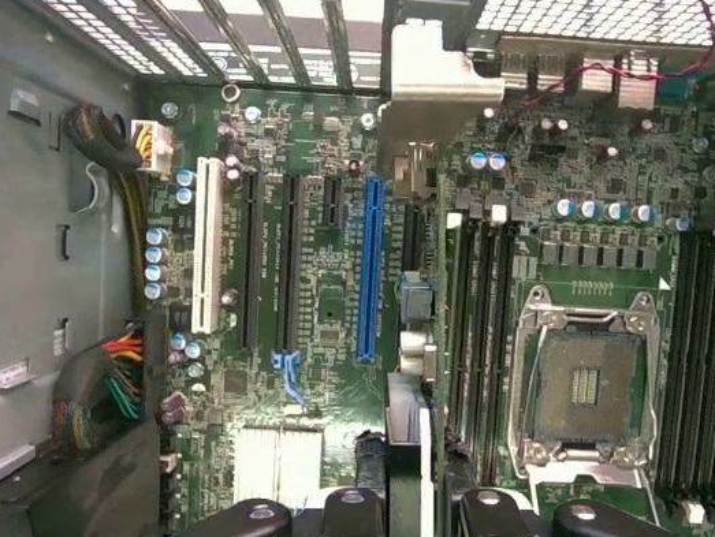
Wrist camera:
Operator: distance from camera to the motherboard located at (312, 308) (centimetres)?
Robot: It's roughly 27.9 centimetres from the lens.
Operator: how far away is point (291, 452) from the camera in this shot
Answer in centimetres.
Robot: It's 27.8 centimetres away.
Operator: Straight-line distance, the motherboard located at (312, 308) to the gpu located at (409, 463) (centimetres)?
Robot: It comes to 15.6 centimetres.
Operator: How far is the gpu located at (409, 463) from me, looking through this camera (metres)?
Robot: 0.129 metres or so.
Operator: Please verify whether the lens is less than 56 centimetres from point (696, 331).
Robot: Yes
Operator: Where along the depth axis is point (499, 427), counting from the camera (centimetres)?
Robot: Estimated at 27.7 centimetres.
